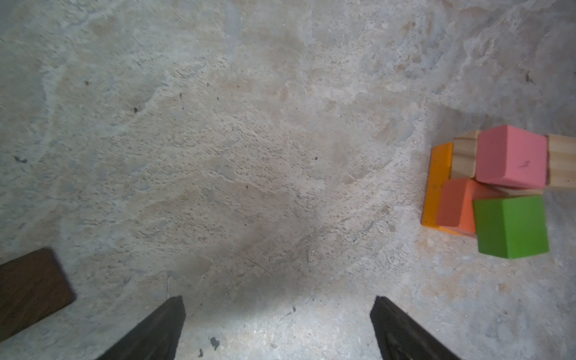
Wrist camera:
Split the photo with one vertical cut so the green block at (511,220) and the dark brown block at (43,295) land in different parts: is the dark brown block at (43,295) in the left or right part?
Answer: left
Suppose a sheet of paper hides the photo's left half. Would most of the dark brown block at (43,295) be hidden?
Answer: yes
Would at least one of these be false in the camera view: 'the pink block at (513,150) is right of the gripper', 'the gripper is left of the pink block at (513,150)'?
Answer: no
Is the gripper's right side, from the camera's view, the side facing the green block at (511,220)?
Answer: yes
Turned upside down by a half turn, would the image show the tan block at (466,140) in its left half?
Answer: yes
